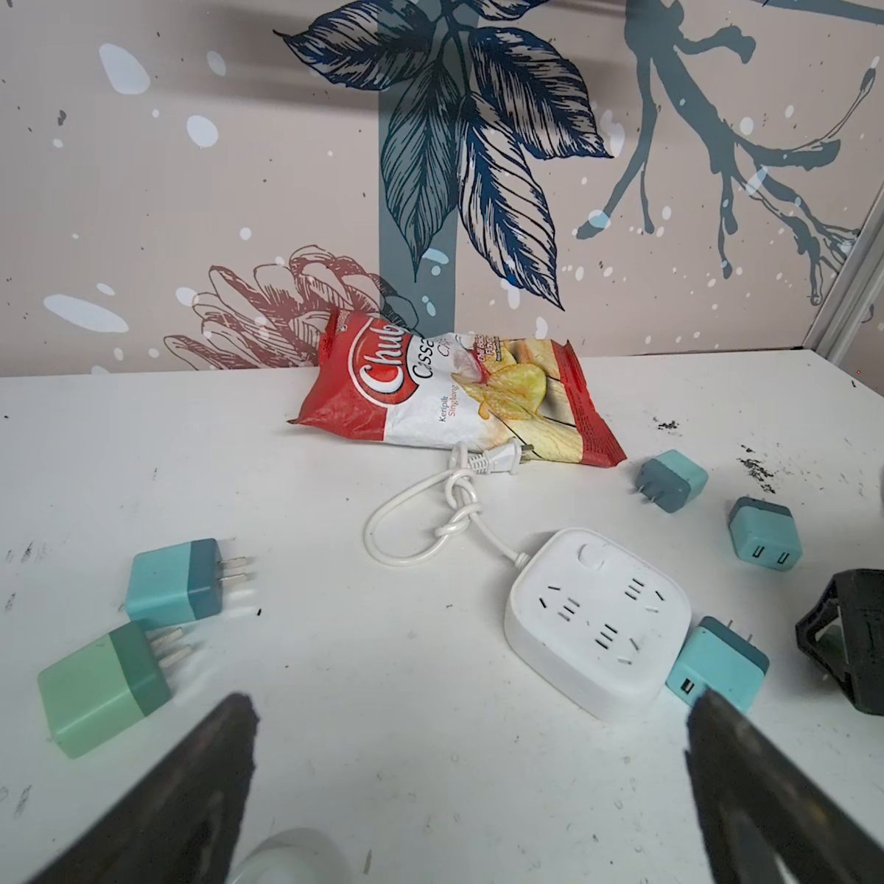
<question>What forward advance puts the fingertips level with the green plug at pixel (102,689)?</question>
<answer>10.2 centimeters.</answer>
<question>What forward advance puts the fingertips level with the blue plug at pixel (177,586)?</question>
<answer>15.9 centimeters.</answer>
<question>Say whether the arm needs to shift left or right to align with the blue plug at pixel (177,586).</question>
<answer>Left.</answer>
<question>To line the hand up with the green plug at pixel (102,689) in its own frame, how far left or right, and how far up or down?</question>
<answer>Left 17.4 centimeters, then down 12.4 centimeters.</answer>
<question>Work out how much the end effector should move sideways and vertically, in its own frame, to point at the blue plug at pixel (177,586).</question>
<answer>Left 16.4 centimeters, then down 11.5 centimeters.</answer>
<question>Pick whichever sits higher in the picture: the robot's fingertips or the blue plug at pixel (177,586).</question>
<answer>The blue plug at pixel (177,586).</answer>
